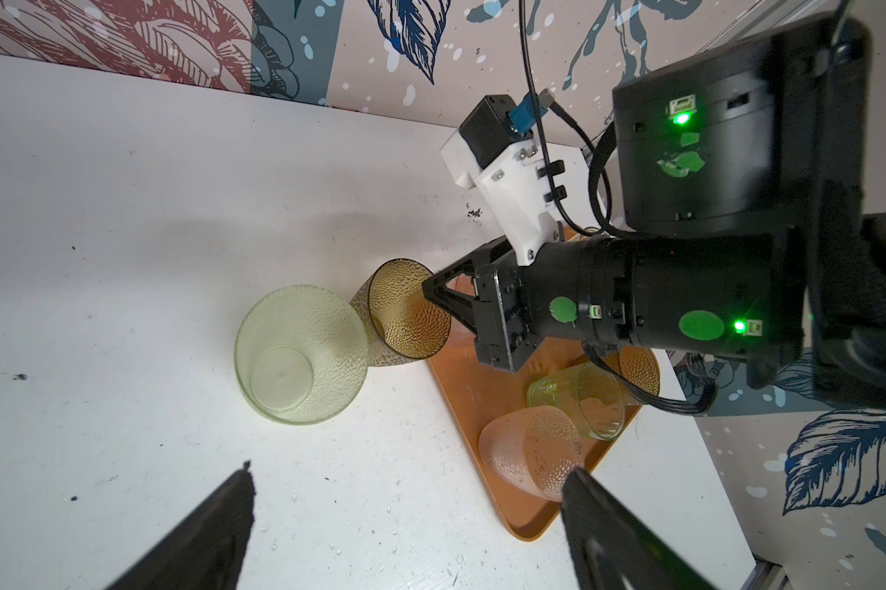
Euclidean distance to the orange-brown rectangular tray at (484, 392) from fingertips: 30.8 centimetres
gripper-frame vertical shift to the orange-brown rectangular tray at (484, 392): 18.0 centimetres down
